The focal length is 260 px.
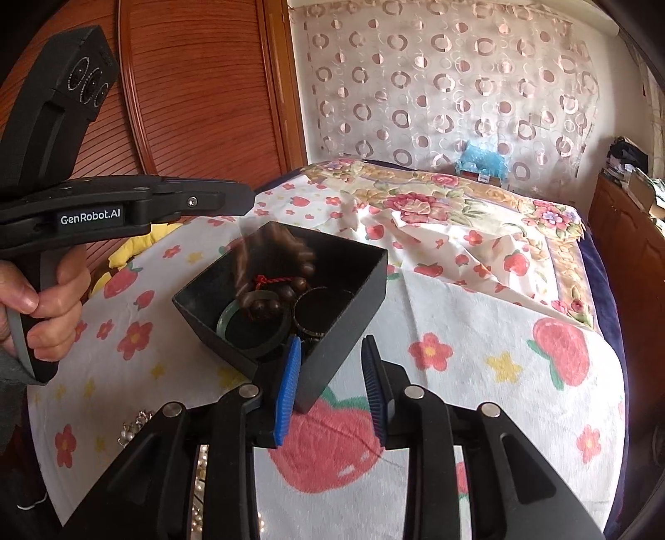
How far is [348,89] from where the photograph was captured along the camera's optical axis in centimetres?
159.3

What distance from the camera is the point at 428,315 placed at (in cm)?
21.2

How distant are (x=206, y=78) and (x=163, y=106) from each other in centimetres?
22.5

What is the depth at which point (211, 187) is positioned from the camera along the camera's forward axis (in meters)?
0.116

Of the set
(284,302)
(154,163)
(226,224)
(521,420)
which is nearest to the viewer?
(521,420)

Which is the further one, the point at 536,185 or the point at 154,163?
the point at 536,185

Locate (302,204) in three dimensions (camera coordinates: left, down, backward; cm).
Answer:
(10.9, -28.9, -94.4)

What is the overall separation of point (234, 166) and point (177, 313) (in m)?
0.946

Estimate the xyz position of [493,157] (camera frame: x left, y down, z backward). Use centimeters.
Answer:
(-114.3, -86.7, -138.0)

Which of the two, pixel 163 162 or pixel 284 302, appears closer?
pixel 284 302

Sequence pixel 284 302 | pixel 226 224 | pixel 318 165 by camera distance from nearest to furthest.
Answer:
pixel 284 302 → pixel 226 224 → pixel 318 165

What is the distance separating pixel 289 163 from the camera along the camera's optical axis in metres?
1.278

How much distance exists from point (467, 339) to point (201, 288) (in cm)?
22.8

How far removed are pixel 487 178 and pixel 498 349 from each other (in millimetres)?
1668

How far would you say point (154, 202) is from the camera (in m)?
0.080

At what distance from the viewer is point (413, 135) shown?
1.620m

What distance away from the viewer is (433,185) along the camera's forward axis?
1071 millimetres

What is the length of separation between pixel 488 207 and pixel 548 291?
498 mm

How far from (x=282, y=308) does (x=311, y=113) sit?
2212 millimetres

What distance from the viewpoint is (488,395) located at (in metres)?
0.148

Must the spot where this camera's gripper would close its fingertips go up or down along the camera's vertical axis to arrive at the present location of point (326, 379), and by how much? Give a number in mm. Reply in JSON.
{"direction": "down", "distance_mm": 32}

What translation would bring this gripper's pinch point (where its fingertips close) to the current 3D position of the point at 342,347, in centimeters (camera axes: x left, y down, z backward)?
(-0.6, 0.9, -4.2)

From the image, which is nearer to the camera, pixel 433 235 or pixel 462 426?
pixel 462 426

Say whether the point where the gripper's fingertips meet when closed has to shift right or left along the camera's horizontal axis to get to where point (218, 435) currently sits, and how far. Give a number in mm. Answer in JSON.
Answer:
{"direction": "left", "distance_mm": 32}

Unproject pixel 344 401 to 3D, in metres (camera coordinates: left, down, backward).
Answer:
(-0.009, 0.084, -0.164)

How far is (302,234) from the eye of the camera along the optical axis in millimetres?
231

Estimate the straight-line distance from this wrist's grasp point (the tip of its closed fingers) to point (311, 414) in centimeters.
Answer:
6.4
